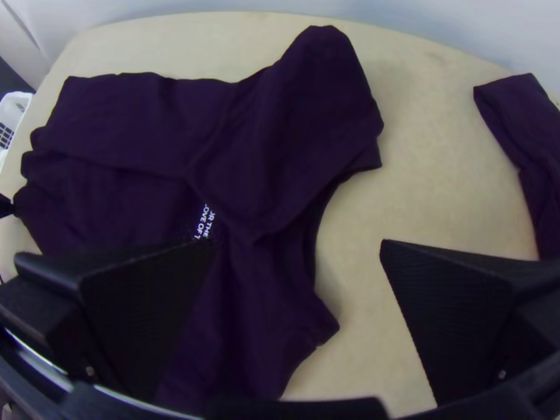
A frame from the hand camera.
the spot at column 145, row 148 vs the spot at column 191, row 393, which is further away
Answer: The spot at column 145, row 148.
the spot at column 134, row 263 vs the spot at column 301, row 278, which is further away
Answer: The spot at column 301, row 278.
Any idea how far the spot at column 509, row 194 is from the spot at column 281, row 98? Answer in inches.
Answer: Approx. 12.1 inches.
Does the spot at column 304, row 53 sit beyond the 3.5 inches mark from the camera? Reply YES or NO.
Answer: YES.
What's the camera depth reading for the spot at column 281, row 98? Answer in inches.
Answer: Approx. 9.5 inches.
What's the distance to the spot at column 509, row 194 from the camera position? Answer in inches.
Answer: Approx. 9.7 inches.
